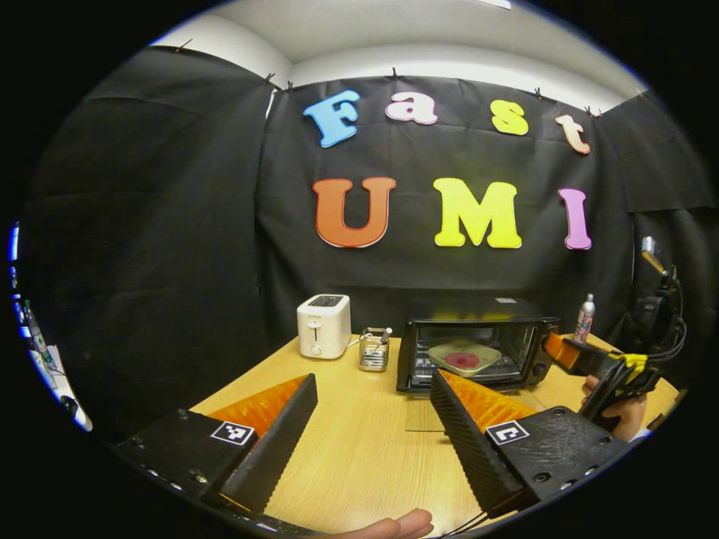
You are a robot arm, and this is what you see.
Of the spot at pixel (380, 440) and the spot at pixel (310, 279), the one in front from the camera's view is the spot at pixel (380, 440).
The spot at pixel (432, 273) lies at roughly 782 millimeters from the camera.
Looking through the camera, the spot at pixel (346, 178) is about 843 millimeters away.
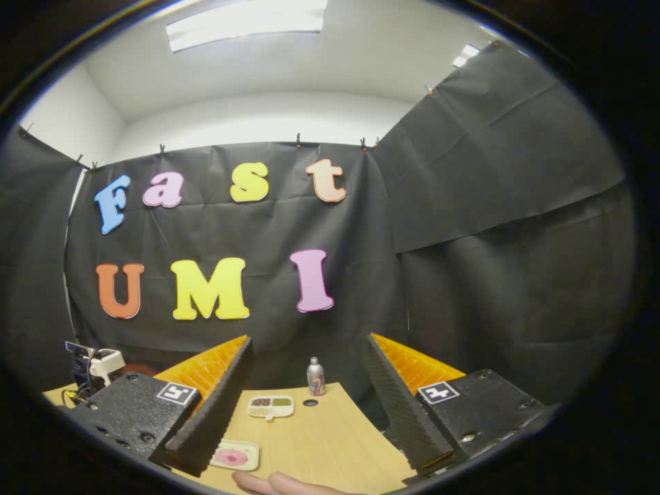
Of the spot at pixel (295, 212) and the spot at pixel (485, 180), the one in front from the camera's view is the spot at pixel (485, 180).
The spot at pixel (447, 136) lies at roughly 704 millimeters from the camera.
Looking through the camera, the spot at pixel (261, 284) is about 899 millimeters away.
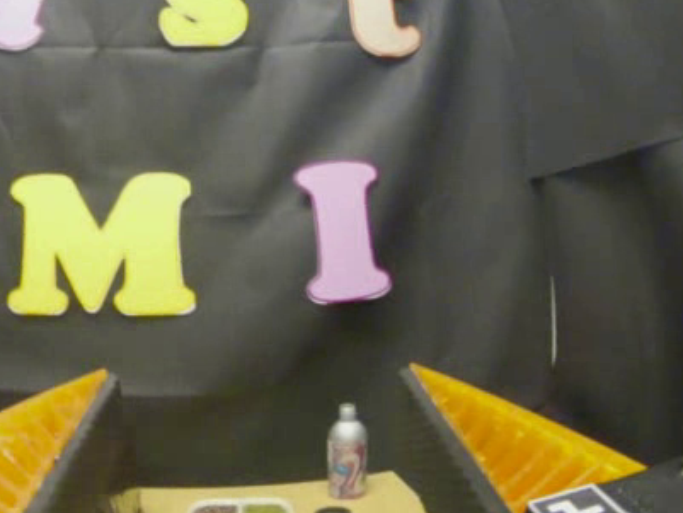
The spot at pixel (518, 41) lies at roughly 1162 millimeters from the camera.
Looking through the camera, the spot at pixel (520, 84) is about 1183 millimeters away.
